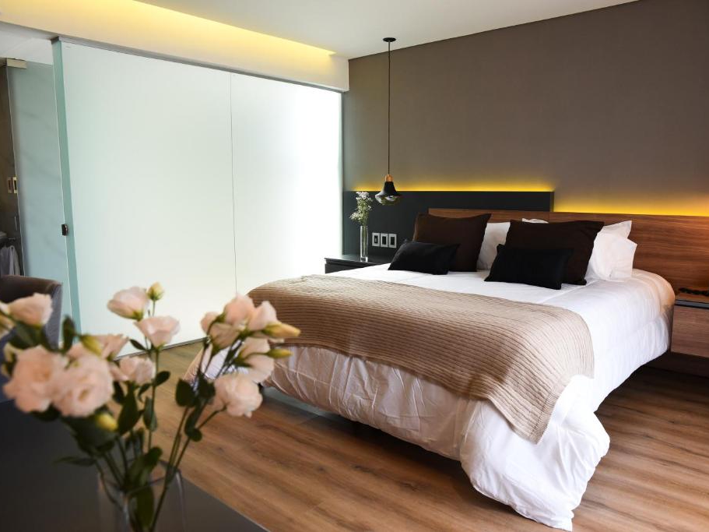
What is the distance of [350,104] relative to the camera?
5354 mm

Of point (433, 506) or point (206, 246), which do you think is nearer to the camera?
point (433, 506)

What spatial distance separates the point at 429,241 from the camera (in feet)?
13.1

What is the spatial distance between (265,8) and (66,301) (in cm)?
244

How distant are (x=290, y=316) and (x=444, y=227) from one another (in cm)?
153

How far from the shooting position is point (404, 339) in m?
2.46

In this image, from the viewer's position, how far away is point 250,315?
82 cm

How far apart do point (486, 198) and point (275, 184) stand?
1.82 meters

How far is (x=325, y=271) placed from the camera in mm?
4915

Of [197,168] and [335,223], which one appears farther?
[335,223]

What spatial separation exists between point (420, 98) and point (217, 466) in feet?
11.5

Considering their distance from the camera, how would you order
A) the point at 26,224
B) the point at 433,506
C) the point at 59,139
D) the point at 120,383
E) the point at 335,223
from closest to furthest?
the point at 120,383 → the point at 433,506 → the point at 59,139 → the point at 26,224 → the point at 335,223

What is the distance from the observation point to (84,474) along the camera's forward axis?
4.06ft

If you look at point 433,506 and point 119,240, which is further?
point 119,240

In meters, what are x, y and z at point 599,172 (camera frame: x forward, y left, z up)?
(3.85, -1.73, 0.66)

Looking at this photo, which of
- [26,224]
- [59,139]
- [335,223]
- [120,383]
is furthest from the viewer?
[335,223]

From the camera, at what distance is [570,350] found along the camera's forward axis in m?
2.31

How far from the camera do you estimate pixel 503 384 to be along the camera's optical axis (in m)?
2.11

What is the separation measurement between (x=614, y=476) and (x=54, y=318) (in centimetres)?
233

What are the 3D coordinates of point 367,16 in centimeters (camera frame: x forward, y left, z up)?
(399, -10, 180)

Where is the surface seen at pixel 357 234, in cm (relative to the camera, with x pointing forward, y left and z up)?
(542, -3, 31)

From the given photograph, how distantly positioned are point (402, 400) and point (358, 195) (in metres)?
3.13

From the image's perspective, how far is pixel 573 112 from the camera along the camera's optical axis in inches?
154
